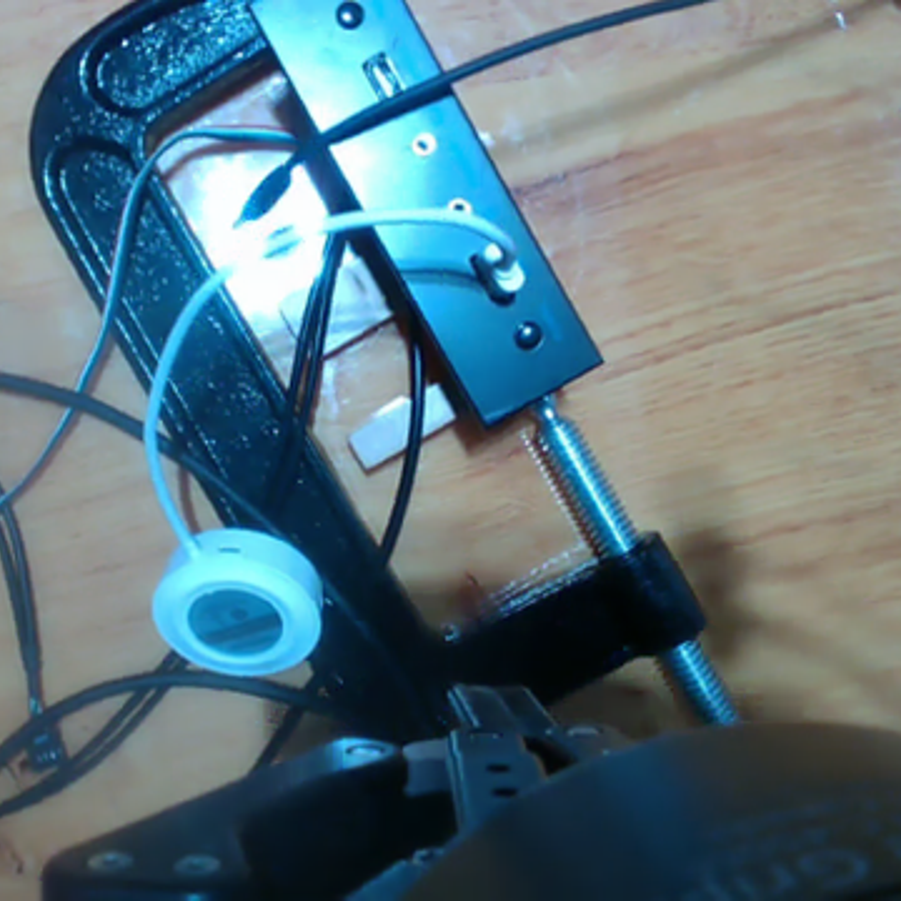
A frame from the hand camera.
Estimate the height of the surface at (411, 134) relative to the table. ~8.2 cm.
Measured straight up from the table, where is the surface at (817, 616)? ~0.0 cm.
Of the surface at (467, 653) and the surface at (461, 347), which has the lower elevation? The surface at (467, 653).
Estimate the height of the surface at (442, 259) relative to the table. ~8.2 cm.
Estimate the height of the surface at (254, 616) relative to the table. ~3.9 cm.
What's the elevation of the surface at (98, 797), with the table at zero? ~0.0 cm.
